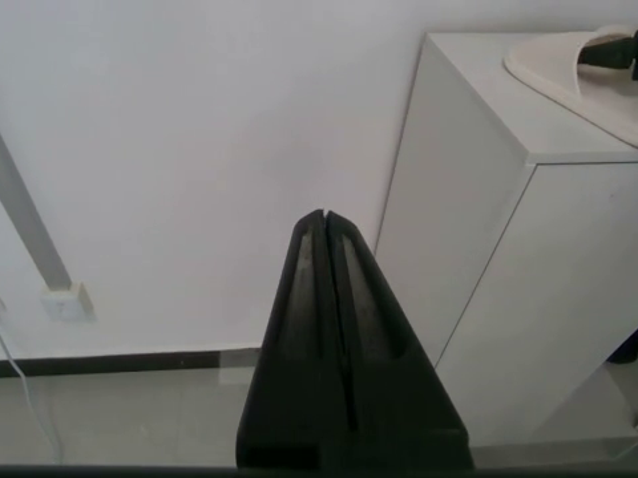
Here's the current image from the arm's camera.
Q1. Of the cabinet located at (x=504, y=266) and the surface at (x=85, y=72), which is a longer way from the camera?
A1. the surface at (x=85, y=72)

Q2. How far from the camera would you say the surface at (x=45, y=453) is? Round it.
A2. 26 inches

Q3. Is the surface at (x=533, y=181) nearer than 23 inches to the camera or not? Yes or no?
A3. yes

